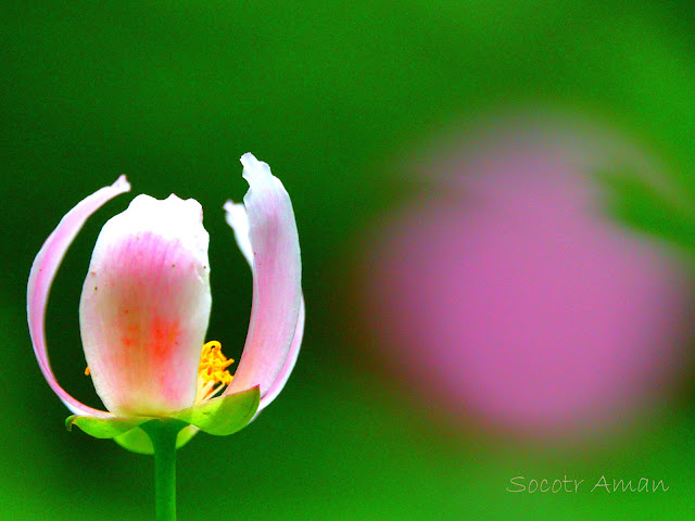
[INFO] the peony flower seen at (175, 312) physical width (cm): 4.7
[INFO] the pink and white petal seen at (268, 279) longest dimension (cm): 3.9
